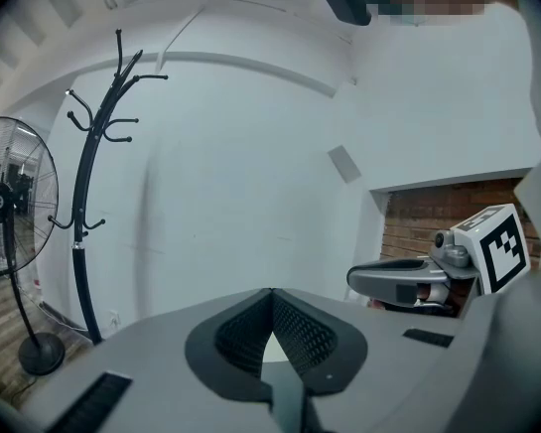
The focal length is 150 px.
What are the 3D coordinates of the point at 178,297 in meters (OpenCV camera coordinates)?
(-0.507, 0.443, 0.693)

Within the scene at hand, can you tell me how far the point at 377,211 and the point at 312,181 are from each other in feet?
1.467

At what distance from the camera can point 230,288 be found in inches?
29.81

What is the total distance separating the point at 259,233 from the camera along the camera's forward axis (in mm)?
798

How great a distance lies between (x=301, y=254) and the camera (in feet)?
2.785

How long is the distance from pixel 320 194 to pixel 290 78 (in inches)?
33.34

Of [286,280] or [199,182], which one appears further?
[286,280]

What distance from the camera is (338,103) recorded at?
0.870m

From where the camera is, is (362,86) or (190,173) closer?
(190,173)

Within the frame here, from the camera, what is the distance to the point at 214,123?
0.732 m

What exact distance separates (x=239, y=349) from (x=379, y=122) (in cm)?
114.3

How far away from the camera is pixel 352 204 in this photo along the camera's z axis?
0.837 metres

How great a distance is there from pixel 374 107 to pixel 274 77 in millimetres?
704

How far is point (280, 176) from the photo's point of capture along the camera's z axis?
2.706 feet

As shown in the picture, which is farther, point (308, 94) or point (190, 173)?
point (308, 94)

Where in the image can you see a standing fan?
(4, 220)

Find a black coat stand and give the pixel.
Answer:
[83, 173]

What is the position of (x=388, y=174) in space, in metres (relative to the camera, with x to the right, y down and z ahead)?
(0.620, -0.223, 0.646)

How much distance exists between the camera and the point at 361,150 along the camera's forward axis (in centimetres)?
78.2
